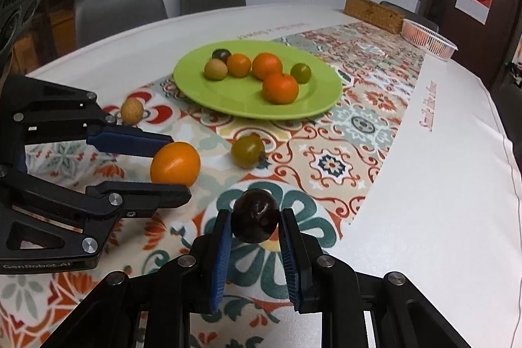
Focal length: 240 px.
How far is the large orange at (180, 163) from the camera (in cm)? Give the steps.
Physical size ≈ 3.0 cm
Edges: (152, 160), (200, 166)
Size in pixels = sqrt((200 - 152)^2 + (166 - 160)^2) = 48 px
Distance = focal length * physical size / size in pixels = 240 * 3.0 / 48 = 15.0 cm
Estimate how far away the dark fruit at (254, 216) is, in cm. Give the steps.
Physical size ≈ 2.8 cm
Edges: (248, 243), (262, 189)
Size in pixels = sqrt((262 - 248)^2 + (243 - 189)^2) = 56 px
Distance = focal length * physical size / size in pixels = 240 * 2.8 / 56 = 12.0 cm
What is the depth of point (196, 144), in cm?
21.7
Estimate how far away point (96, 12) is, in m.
0.632
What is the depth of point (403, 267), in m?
0.144
